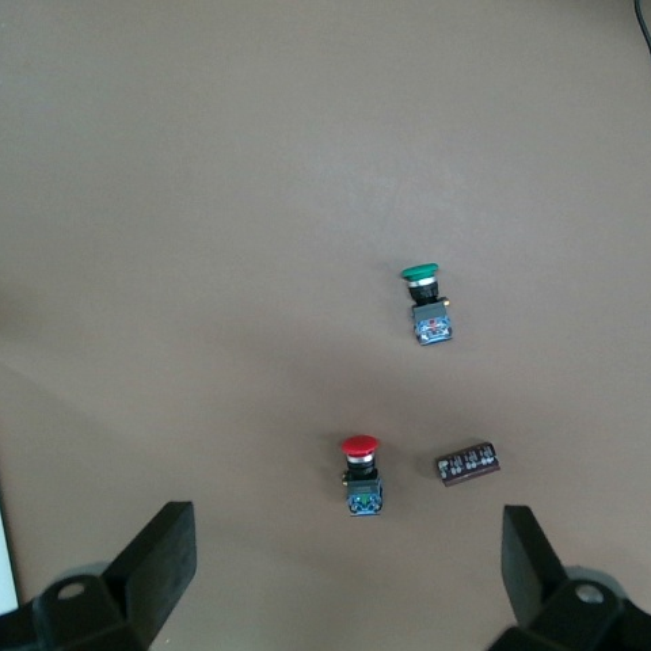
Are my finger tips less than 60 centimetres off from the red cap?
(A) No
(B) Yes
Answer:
B
